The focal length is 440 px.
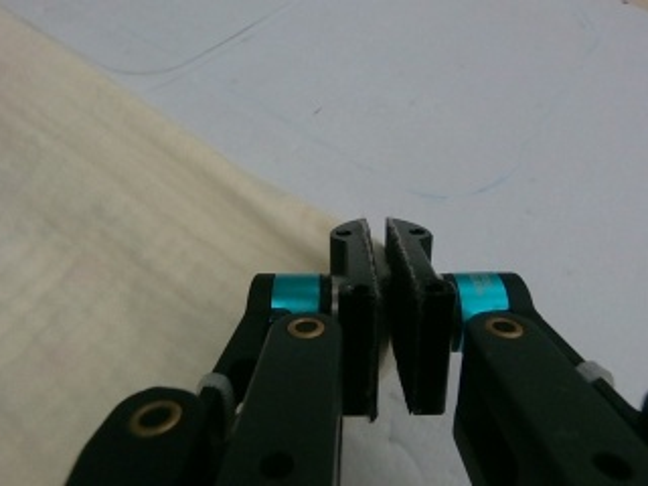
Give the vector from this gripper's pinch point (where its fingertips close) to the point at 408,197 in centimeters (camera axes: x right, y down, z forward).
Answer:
(1.9, -2.2, 4.1)

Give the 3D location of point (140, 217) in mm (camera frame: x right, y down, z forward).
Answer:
(-59, -8, 142)

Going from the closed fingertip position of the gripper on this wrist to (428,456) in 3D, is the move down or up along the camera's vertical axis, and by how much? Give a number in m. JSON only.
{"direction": "down", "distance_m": 0.047}

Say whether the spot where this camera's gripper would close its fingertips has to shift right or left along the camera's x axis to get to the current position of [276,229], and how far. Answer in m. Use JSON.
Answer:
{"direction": "left", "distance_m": 0.025}

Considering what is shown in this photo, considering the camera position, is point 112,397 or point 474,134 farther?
point 474,134

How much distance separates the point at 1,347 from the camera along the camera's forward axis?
0.116 m

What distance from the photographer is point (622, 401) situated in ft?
0.199

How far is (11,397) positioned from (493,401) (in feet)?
0.373

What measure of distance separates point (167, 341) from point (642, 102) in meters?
0.218

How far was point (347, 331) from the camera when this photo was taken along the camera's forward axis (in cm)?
8.0

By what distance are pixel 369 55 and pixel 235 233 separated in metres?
0.110

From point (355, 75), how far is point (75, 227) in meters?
0.124

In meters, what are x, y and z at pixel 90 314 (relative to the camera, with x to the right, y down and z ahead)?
(-0.065, 0.020, 0.123)

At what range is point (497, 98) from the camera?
187mm

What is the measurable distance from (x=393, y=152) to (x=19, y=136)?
0.135 meters

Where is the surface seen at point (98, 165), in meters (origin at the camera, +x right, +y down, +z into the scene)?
(-0.078, -0.027, 0.152)

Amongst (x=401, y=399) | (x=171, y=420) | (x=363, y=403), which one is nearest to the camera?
(x=171, y=420)

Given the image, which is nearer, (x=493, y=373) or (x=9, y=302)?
(x=493, y=373)

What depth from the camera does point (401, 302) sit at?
0.280ft

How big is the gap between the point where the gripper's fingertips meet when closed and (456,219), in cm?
5.3

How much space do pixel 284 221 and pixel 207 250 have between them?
0.025 metres

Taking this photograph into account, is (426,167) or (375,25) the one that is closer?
(426,167)

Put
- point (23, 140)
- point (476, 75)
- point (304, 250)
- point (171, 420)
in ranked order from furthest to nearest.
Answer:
1. point (476, 75)
2. point (23, 140)
3. point (304, 250)
4. point (171, 420)

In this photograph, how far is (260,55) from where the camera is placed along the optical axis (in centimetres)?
19.2

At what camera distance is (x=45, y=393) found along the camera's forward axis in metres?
0.111

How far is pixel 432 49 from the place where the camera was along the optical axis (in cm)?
20.3

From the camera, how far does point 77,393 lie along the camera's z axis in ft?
0.365
